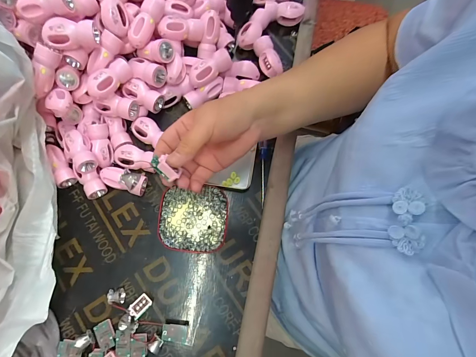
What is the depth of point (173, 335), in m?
0.358
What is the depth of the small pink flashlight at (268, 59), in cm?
43.5
